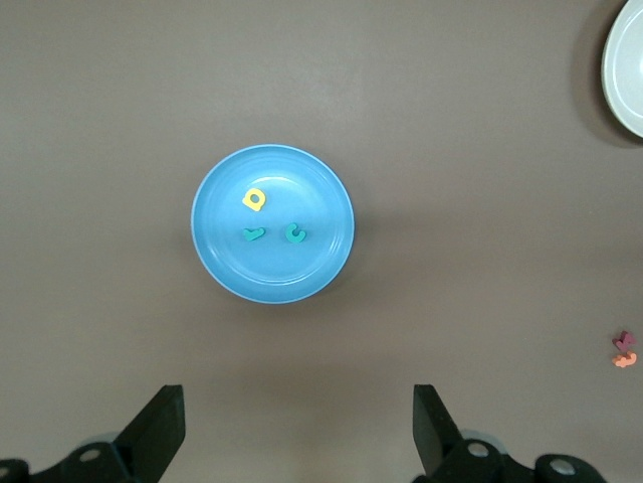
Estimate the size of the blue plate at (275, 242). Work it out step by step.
True span ≈ 19.6 cm
Edge pixels: (215, 166), (329, 281)
Apparent span = √((329 − 215)² + (281 − 166)²) = 162 px
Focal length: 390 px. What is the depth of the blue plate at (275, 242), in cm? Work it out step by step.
Distance = focal length × true span / apparent span = 390 × 19.6 / 162 = 47.2 cm
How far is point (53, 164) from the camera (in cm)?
46.9
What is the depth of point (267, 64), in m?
0.454
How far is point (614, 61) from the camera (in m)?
0.455
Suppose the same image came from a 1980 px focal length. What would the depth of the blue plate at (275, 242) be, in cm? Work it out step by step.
Distance = focal length × true span / apparent span = 1980 × 19.6 / 162 = 239.6 cm
